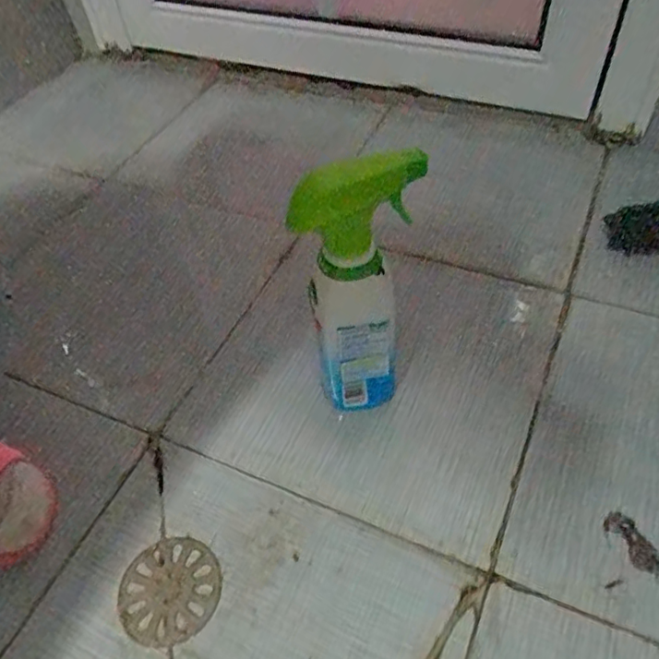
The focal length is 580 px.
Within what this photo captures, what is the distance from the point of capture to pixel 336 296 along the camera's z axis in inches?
16.48

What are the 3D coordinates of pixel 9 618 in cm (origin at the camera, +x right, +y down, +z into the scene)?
(-23.7, 21.4, 43.1)

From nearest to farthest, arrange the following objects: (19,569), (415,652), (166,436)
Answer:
1. (415,652)
2. (19,569)
3. (166,436)

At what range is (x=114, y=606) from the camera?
43.3cm

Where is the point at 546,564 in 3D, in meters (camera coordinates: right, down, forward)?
(0.160, 0.173, 0.429)

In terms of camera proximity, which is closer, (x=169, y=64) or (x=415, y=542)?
(x=415, y=542)

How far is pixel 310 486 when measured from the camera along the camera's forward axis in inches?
19.03

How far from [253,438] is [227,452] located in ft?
0.083

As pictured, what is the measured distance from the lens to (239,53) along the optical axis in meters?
0.936

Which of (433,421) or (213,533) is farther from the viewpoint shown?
(433,421)

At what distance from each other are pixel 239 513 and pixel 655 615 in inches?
12.19

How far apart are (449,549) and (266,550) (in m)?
0.141

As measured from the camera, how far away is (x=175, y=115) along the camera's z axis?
98.2cm

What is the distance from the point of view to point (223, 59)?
948 millimetres

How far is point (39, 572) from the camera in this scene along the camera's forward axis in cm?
44.8

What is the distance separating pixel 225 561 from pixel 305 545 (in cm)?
6.3

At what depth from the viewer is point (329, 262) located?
41.0 centimetres

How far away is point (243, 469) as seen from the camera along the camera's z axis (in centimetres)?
49.8

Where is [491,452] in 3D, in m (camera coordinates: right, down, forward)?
(0.138, 0.105, 0.495)

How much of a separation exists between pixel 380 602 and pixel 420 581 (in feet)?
0.107

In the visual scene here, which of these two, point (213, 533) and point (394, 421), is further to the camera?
point (394, 421)

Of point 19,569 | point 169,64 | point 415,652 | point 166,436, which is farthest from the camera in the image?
point 169,64

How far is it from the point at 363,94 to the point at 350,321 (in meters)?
0.539
